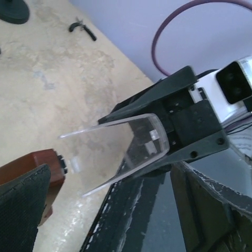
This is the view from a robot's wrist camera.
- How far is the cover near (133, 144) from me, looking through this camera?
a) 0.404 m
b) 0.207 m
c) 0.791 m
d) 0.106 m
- b
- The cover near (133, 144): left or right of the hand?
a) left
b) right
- b
